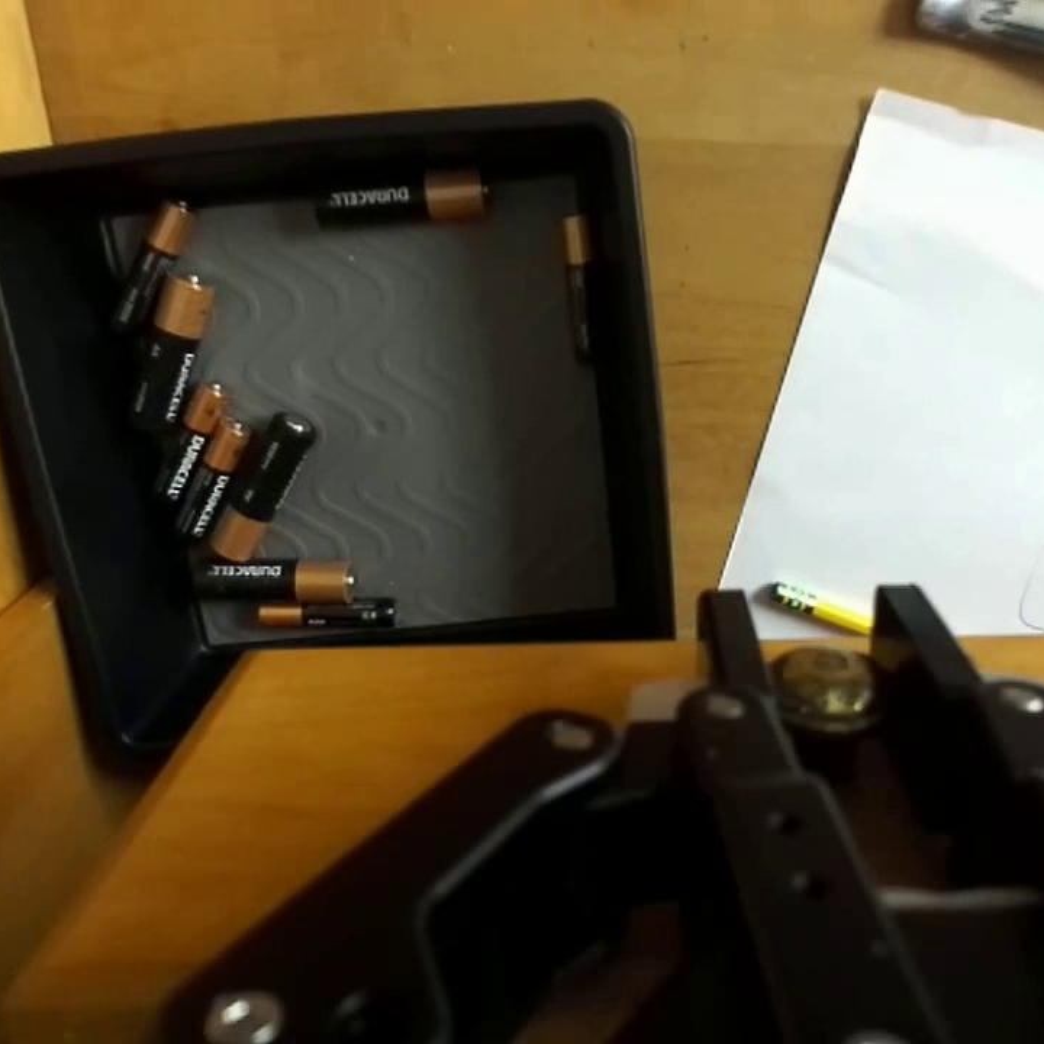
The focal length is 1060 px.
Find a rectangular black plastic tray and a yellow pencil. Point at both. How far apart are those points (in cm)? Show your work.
Rectangular black plastic tray: at (482, 480), depth: about 33.2 cm
Yellow pencil: at (798, 599), depth: about 36.3 cm
Offset across the image: about 11.1 cm
Depth offset = 36.3 - 33.2 = 3.1 cm
Total distance = sqrt(offset across the image^2 + depth offset^2) = sqrt(11.1^2 + 3.1^2) = 11.5 cm
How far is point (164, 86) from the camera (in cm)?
30.1
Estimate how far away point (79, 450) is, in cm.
29.4
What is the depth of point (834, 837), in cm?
9.6
